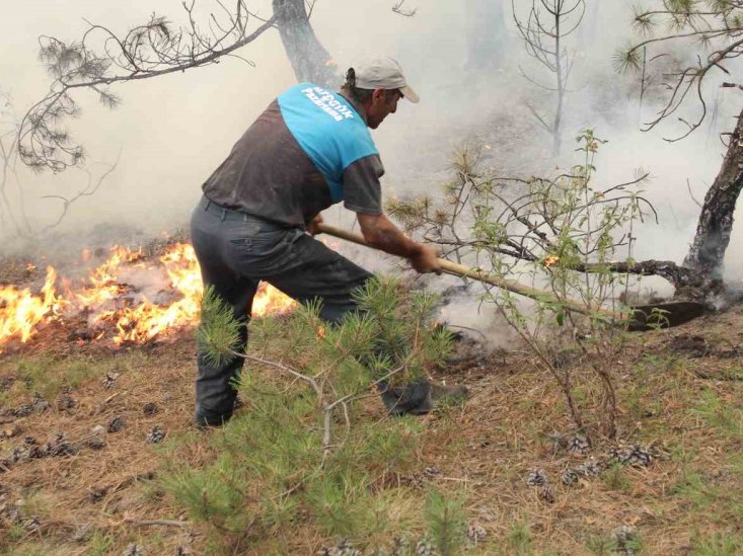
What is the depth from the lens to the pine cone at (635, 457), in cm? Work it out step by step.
Edges: (608, 454), (657, 454)
Real span parallel to the image plane ≈ 20.3 cm
Span in pixels = 657 − 608 = 49 px
Focal length ≈ 780 px
Depth = focal length × real span ÷ span in pixels = 780 × 20.3 ÷ 49 = 323.1 cm
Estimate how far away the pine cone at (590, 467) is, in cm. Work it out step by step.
Edges: (574, 469), (602, 469)
Real span parallel to the image plane ≈ 11.3 cm
Span in pixels = 602 − 574 = 28 px
Depth = focal length × real span ÷ span in pixels = 780 × 11.3 ÷ 28 = 314.8 cm
